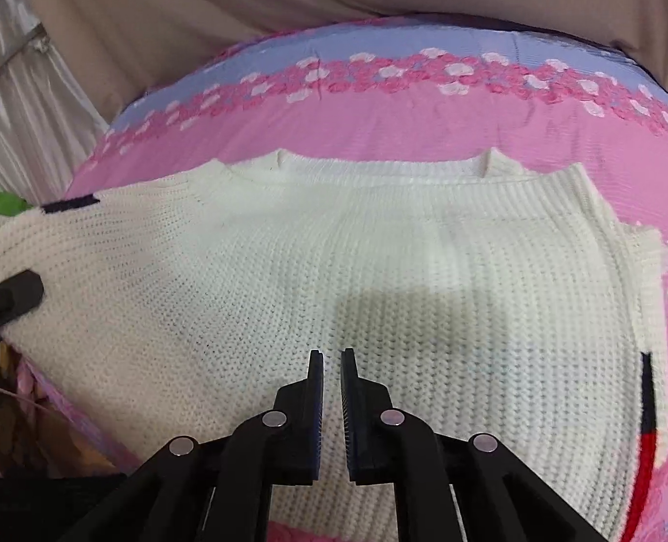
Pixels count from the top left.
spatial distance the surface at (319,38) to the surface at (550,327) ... 0.570 m.
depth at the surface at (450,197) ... 0.214 m.
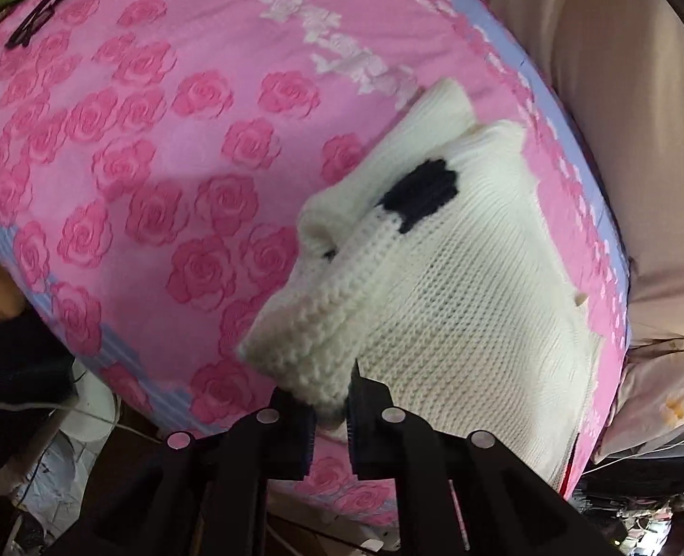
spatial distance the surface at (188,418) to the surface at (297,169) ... 0.137 m.
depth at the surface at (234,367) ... 0.124 m.
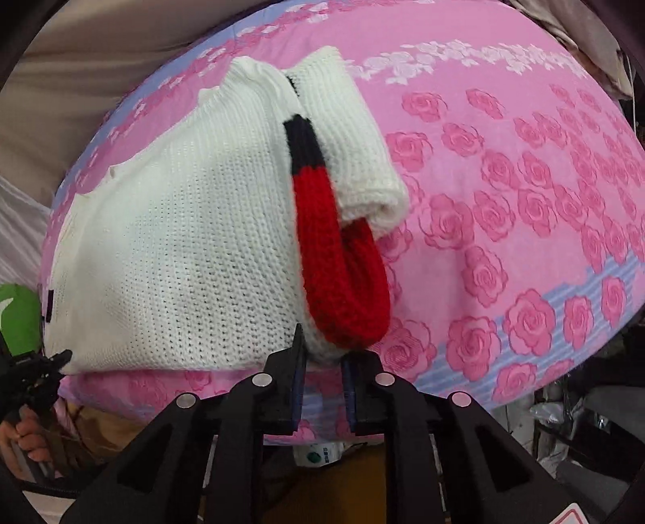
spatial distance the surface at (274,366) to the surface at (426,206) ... 0.123 m.
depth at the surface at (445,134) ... 0.153 m.
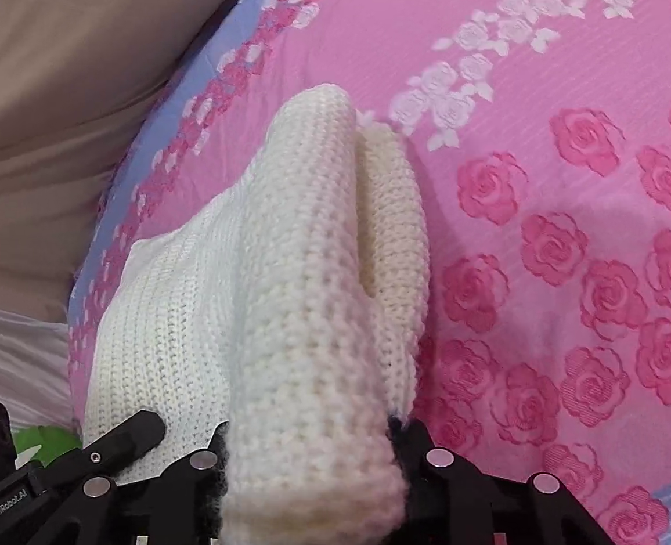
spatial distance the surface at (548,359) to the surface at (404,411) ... 0.059 m.
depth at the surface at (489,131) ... 0.136 m.
